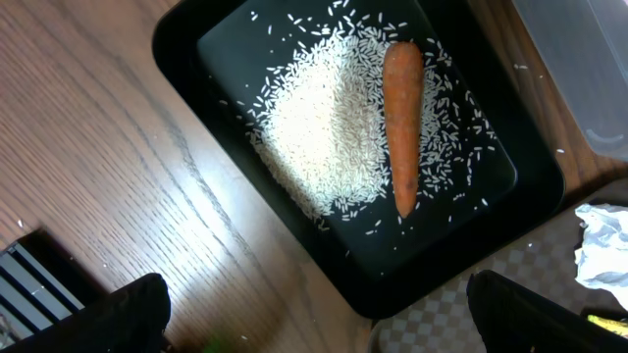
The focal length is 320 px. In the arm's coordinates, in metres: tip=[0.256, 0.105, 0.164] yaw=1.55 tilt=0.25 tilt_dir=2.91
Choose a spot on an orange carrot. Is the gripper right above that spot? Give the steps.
Orange carrot: at (402, 59)
Going straight down, the gripper lands at: (304, 174)
Offset right in the image ≈ 0.066 m
Offset up in the image ≈ 0.086 m
Image right, in the arm's axes = (cos(yaw), sin(yaw)) = (cos(1.55), sin(1.55)) = (0.021, 1.000)
Image up, in the arm's axes = (-sin(yaw), cos(yaw)) = (-1.000, 0.021)
Move = offset right × image right + offset up × image up = 0.066 × (0.021, 1.000) + 0.086 × (-1.000, 0.021) = (-0.085, 0.068) m
Goal = tip + move = (0.256, 0.105) + (-0.085, 0.068) = (0.171, 0.173) m
Length of the move = √((-0.085)² + 0.068²) = 0.109 m
Lined up (within 0.02 m)? 0.109 ≥ 0.02, so no
